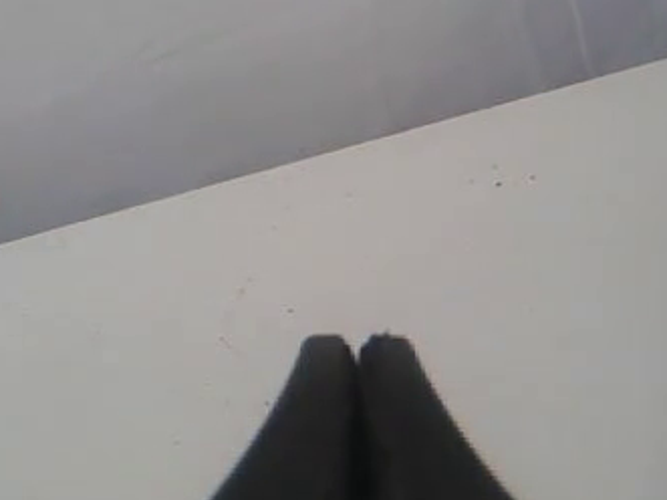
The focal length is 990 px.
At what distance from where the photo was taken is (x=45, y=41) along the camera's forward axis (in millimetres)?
673

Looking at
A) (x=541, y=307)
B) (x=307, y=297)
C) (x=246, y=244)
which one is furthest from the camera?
(x=246, y=244)

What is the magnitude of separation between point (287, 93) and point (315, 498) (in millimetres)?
640

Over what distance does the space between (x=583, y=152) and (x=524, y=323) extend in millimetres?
128

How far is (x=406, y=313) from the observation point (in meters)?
0.521

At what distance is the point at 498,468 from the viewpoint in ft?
1.450

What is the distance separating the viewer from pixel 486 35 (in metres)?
0.678

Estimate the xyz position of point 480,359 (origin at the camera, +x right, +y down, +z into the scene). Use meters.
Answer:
(0.071, 0.052, 0.486)

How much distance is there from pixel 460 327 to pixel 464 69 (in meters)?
0.257

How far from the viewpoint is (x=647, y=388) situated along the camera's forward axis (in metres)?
0.446

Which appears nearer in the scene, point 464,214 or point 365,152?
point 464,214

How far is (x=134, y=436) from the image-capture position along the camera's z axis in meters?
0.522

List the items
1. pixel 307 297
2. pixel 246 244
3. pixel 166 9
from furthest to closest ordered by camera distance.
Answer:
pixel 166 9 > pixel 246 244 > pixel 307 297

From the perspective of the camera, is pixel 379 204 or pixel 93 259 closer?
pixel 379 204

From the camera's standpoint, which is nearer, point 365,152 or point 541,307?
point 541,307

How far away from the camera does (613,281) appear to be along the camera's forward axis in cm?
49.4

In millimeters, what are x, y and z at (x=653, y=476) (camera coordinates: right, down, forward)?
(130, 91, 418)

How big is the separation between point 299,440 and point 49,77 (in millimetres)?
648

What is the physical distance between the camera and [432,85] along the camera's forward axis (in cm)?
70.6

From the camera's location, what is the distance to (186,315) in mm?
576

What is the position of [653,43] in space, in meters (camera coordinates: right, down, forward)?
(0.225, -0.145, 0.687)

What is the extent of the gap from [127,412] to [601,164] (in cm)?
29.1

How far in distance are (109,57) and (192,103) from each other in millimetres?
67
